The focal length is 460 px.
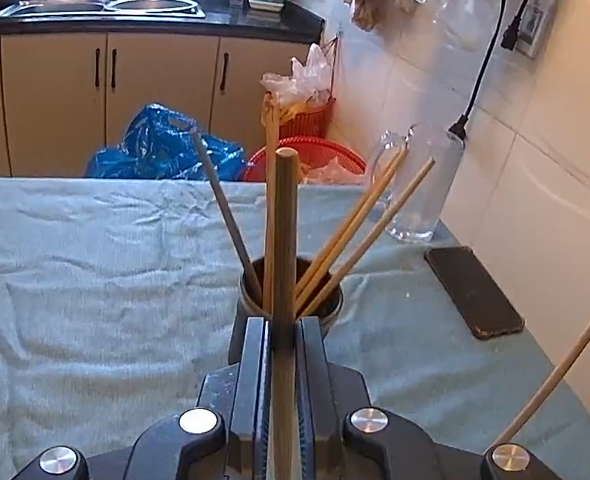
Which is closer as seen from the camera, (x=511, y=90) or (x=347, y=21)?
(x=511, y=90)

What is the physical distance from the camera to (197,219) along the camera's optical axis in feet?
1.88

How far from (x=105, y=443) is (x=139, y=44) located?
1295mm

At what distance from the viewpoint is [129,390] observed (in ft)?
1.16

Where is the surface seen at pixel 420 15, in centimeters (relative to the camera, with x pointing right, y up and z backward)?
(28.4, 49.7, -90.5)

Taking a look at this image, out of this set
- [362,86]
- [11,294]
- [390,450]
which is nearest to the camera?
[390,450]

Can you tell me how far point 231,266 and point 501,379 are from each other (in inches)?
12.95

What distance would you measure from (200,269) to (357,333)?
185mm

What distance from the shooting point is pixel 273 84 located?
1.31 metres

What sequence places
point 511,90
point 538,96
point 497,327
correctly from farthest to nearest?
point 511,90, point 538,96, point 497,327

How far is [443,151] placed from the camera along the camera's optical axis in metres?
0.56

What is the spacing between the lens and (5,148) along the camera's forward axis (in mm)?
1338

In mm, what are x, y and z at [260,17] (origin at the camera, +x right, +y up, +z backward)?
(-125, 814, -1528)

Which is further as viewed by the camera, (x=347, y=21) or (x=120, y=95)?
(x=120, y=95)

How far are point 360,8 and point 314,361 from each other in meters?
1.13

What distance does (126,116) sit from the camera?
1416 millimetres

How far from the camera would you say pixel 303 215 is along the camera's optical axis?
630 millimetres

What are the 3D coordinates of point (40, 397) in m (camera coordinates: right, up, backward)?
(-0.210, -0.134, -0.321)

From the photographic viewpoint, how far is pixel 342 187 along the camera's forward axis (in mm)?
721

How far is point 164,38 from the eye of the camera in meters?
1.30

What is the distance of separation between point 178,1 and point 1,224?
1391mm

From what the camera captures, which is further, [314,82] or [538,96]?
[314,82]

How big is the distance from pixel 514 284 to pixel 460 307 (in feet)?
0.81
